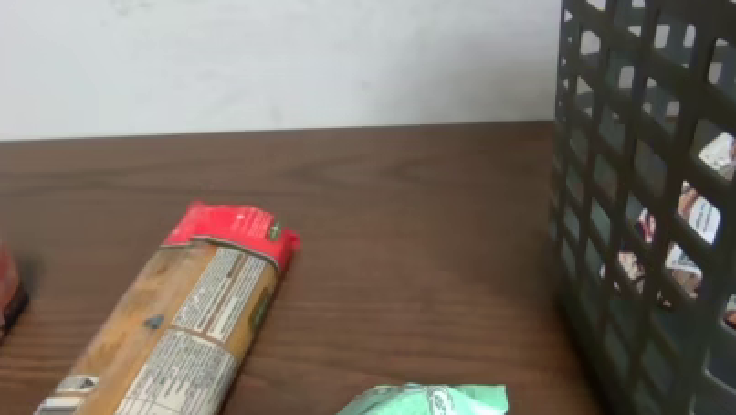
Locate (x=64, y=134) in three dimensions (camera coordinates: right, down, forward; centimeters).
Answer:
(-32.2, -7.8, 60.4)

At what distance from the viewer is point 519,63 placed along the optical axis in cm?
59.9

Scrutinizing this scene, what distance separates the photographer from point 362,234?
0.450 m

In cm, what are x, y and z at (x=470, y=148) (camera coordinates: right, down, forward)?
(9.4, -5.4, 57.4)

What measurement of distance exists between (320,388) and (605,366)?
145 mm

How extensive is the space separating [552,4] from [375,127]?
0.196 m

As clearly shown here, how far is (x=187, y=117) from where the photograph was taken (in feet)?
1.982

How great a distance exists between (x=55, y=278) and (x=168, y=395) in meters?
0.184

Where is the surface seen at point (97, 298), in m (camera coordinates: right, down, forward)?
(-0.182, 0.061, 0.379)

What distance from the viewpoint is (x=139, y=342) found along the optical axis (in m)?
0.302

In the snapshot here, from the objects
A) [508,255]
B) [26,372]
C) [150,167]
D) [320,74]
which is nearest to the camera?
[26,372]

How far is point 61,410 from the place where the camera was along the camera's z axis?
0.863 feet

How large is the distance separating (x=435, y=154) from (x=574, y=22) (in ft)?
0.931

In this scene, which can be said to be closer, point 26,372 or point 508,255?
point 26,372

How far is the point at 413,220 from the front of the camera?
18.32 inches

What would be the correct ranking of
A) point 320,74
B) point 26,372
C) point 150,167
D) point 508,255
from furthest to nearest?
point 320,74 → point 150,167 → point 508,255 → point 26,372

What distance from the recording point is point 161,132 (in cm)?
61.0

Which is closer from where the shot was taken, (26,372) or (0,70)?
(26,372)

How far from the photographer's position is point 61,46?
1.836ft

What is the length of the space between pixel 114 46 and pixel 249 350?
37.2 centimetres

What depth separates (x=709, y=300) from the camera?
0.199 m

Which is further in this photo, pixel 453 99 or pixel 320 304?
pixel 453 99

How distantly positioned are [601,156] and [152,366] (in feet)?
0.774
